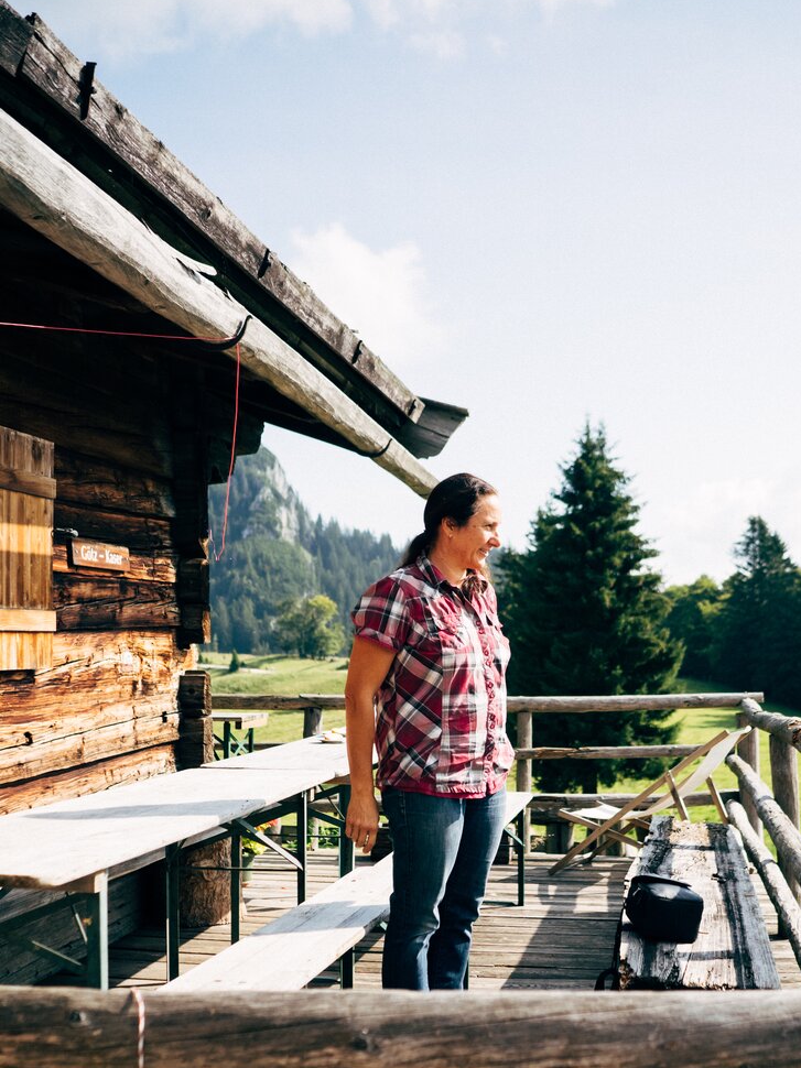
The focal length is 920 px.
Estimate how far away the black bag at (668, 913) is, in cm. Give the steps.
Edges: (624, 909), (703, 909)
Actual span ≈ 29.0 cm
Span in pixels = 703 − 624 = 79 px
Depth = focal length × actual span ÷ span in pixels = 920 × 29.0 ÷ 79 = 337.7 cm
